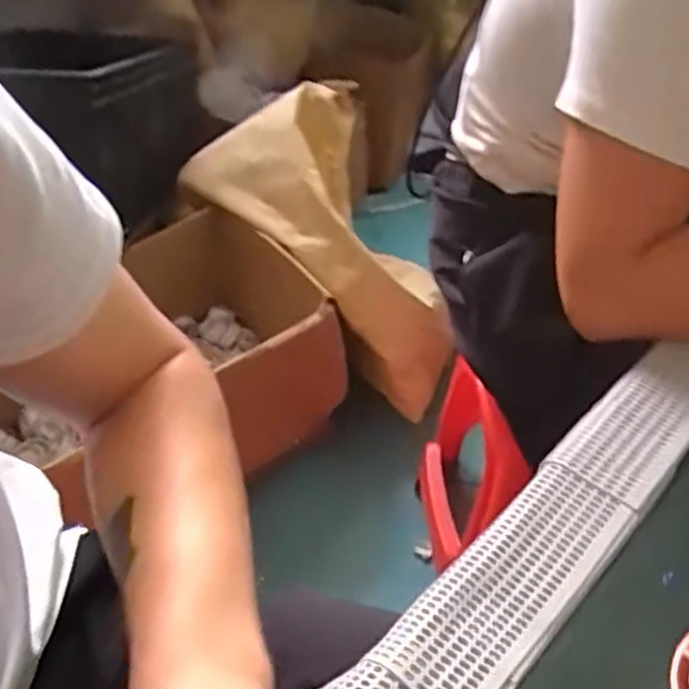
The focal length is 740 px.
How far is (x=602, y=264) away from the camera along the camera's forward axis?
494 mm

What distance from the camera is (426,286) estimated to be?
1.33 m

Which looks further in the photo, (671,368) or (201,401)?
(671,368)

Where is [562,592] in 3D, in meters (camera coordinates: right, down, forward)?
(0.113, 0.129, 0.384)

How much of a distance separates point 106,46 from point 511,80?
1057mm

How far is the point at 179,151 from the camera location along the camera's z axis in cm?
141.0

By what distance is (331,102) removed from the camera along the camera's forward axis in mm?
1278

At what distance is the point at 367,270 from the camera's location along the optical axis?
1.24 m

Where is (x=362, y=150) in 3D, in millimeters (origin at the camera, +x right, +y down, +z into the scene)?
(44, -489, 1861)

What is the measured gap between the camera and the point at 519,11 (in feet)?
1.86

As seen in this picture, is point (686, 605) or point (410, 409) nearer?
point (686, 605)

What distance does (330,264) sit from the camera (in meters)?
1.24

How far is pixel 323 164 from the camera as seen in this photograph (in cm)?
131.8

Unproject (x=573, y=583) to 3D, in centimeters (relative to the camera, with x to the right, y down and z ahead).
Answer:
(12.1, 12.6, 38.9)

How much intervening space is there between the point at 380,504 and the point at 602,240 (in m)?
0.89

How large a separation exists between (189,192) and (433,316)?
21.23 inches

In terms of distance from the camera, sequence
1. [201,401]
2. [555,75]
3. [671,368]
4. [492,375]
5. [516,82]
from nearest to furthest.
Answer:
[201,401] → [671,368] → [555,75] → [516,82] → [492,375]

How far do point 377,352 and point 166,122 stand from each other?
0.60 meters

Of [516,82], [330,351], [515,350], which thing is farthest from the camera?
[330,351]

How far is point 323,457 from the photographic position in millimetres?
1371

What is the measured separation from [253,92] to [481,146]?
3.687 ft

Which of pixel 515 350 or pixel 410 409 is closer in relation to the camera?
pixel 515 350

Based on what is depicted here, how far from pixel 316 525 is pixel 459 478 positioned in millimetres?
273
